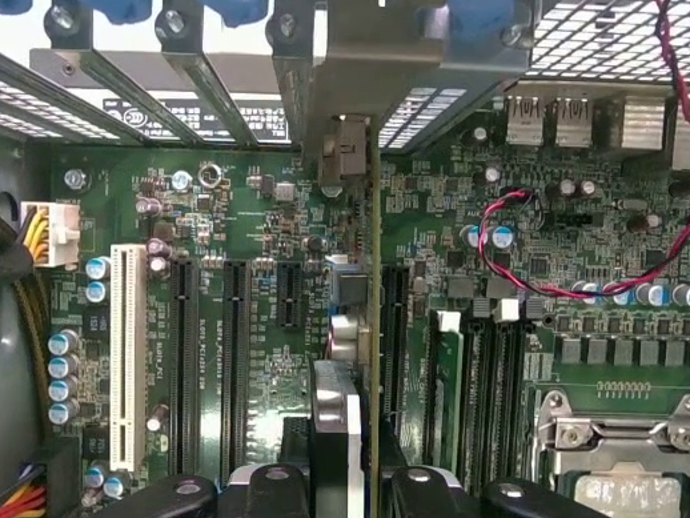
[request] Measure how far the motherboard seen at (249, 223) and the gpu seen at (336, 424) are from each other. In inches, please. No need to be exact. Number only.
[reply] 4
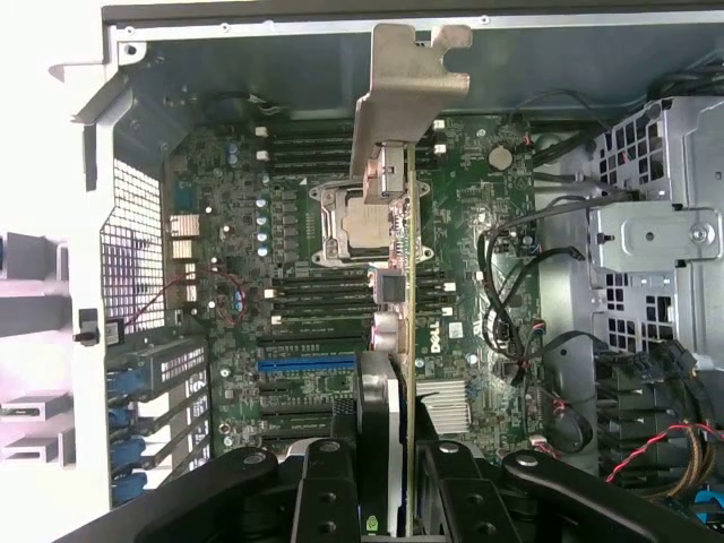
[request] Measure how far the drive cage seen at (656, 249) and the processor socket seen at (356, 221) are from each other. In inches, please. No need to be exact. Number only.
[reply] 9
